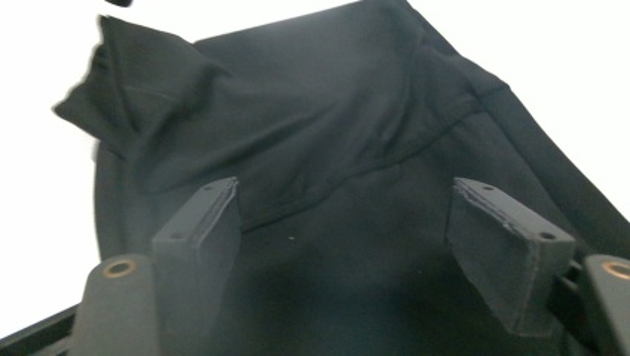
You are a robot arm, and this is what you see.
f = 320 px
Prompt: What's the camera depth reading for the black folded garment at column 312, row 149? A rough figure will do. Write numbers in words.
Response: one hundred eighty-six millimetres

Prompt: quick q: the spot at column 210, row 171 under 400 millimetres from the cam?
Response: yes

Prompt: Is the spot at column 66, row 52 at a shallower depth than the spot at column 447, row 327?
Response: no

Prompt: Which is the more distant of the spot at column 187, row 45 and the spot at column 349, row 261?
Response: the spot at column 187, row 45

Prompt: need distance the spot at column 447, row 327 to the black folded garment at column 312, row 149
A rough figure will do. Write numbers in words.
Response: one hundred ten millimetres

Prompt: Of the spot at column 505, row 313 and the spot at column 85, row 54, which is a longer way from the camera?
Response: the spot at column 85, row 54

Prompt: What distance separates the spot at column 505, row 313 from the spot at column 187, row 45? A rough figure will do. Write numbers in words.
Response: two hundred forty millimetres

